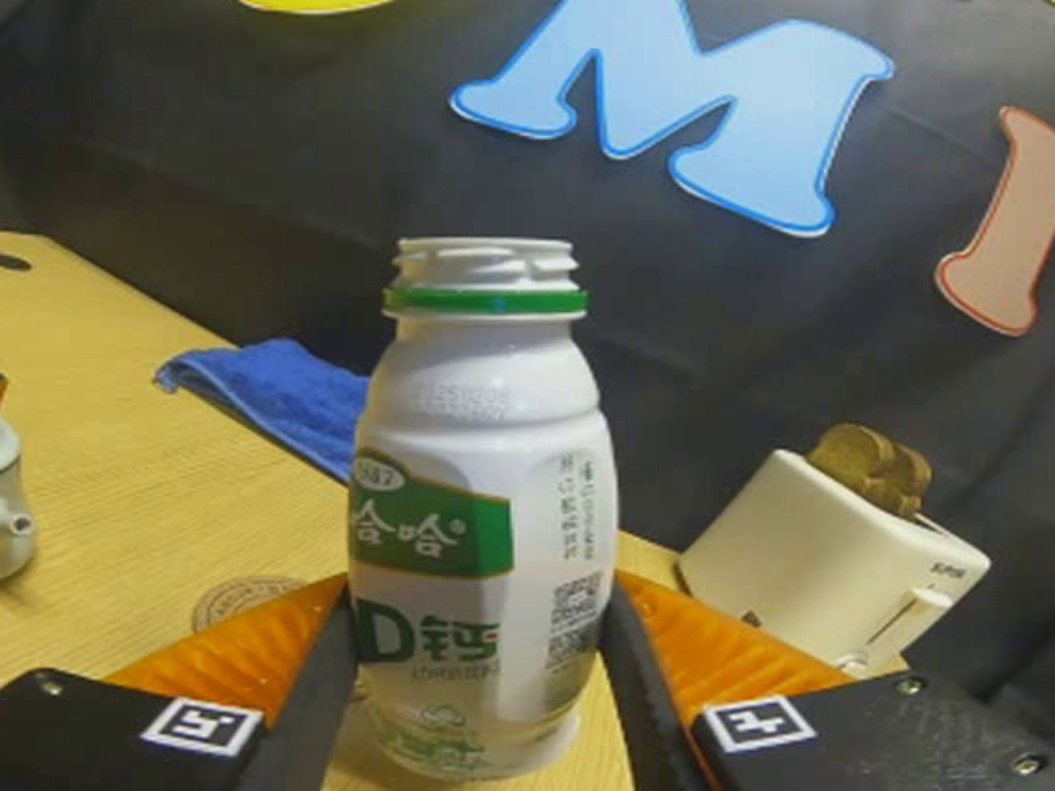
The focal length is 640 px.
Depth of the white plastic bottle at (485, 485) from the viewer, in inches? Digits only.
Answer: 4.4
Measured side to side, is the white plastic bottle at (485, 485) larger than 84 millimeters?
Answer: Nope
